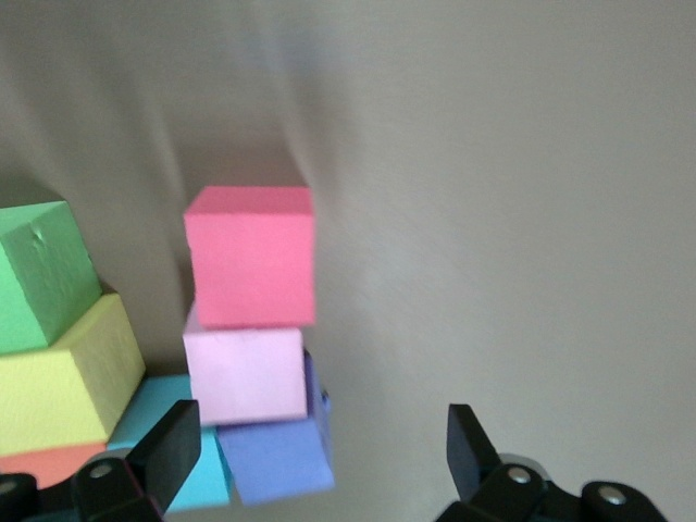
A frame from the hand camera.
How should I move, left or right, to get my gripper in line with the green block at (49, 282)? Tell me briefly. Should be left.
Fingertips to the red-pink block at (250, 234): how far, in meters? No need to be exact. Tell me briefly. Looks like 0.09m.
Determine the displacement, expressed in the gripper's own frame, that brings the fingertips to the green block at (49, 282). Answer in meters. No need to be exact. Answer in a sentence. It's 0.14m left, 0.05m up and 0.05m forward in the gripper's frame.
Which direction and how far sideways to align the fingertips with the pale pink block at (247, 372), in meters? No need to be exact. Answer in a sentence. It comes to 0.04m left.
